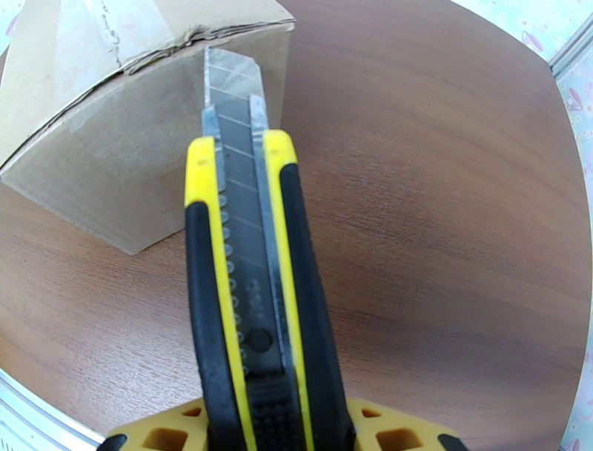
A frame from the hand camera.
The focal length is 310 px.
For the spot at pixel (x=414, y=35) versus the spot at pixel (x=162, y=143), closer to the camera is the spot at pixel (x=162, y=143).
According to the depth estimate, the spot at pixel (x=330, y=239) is 241 mm from the camera.
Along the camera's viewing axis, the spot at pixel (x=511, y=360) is 229 mm out.
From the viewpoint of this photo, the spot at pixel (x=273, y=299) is 70 mm away.
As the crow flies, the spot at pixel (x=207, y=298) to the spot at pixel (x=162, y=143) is 89 mm.
